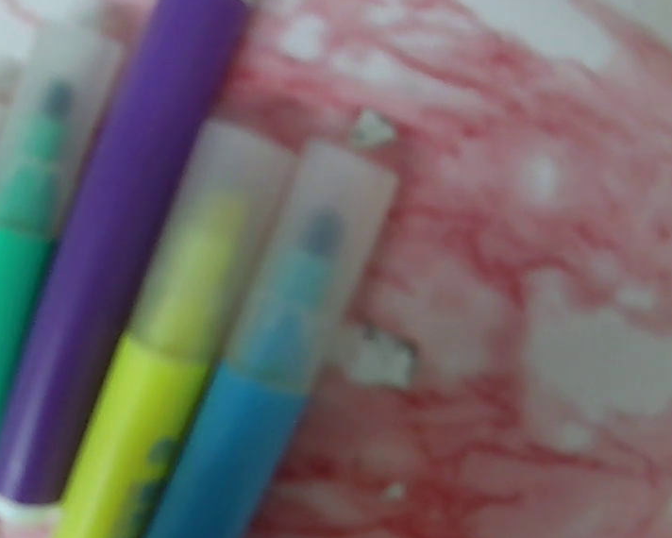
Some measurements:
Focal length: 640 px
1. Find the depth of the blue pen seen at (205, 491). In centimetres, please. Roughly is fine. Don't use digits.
nine centimetres
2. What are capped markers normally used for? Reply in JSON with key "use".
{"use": "drawing, colouring or highlighting"}
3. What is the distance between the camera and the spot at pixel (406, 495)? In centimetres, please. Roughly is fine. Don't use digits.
ten centimetres
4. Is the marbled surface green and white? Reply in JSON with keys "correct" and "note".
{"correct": false, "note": "The marbled surface is pinkish red and white."}
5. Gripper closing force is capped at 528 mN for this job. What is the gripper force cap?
The gripper closing force is capped at 528 mN.
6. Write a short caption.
Colourful pens lie side by side on a marbled surface.
